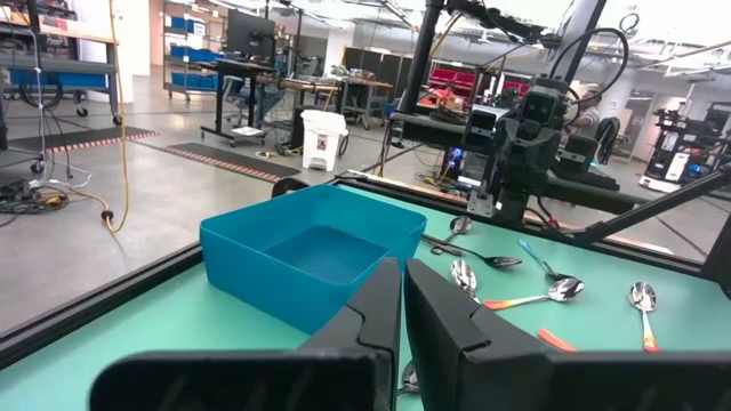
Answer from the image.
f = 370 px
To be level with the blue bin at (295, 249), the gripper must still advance 360 mm.
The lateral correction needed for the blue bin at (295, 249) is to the left.
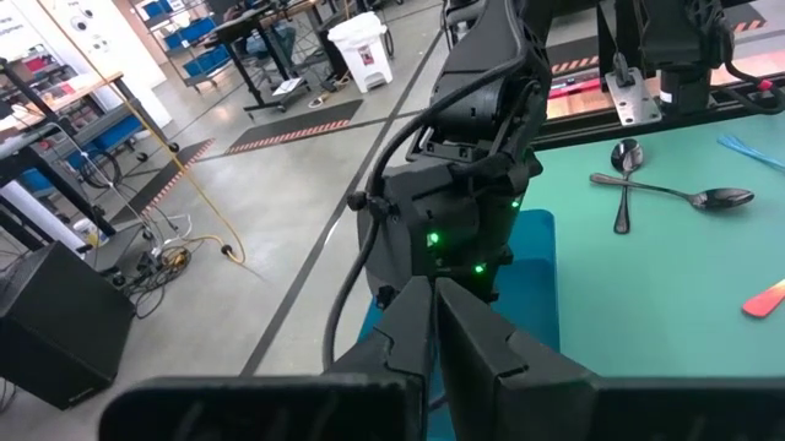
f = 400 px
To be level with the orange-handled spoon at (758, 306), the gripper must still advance 199 mm.
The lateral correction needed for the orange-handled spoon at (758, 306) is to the right.
